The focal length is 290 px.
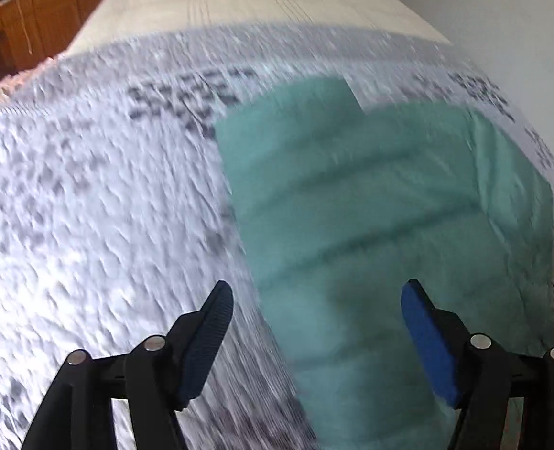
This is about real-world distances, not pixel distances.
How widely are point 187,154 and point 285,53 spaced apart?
235 millimetres

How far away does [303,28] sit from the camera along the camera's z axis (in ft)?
1.445

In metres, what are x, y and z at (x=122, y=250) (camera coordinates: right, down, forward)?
(-0.146, 0.026, 0.245)

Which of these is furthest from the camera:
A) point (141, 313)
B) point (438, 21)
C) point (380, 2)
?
point (438, 21)

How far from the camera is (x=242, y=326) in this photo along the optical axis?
21.8 cm

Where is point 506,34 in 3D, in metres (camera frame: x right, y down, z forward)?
(0.935, -0.793, 0.721)

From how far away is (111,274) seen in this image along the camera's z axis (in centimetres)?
23.3

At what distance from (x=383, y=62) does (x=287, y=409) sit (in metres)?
0.507

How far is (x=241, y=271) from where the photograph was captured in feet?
0.798

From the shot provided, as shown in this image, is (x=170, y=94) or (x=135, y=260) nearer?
(x=135, y=260)

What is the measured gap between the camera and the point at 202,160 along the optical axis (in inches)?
11.40

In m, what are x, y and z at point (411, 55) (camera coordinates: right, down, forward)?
(0.254, -0.330, 0.449)

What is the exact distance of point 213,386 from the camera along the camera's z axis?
0.634 feet

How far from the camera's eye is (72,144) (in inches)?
11.17

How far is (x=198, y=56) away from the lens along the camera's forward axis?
367 millimetres

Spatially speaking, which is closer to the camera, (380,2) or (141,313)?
(141,313)

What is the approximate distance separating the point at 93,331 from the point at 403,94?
48.5 cm

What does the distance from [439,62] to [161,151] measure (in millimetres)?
553

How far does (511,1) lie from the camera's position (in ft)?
2.005

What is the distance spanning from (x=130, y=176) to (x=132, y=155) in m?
0.027

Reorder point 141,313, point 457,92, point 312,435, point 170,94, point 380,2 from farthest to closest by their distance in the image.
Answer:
point 380,2
point 457,92
point 170,94
point 141,313
point 312,435

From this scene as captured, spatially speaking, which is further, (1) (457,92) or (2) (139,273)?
(1) (457,92)

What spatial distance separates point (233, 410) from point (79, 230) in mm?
221
